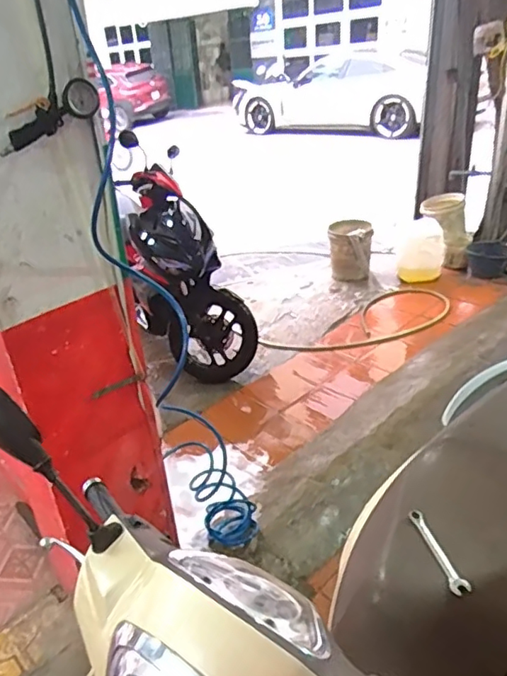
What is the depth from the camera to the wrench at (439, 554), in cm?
96.0
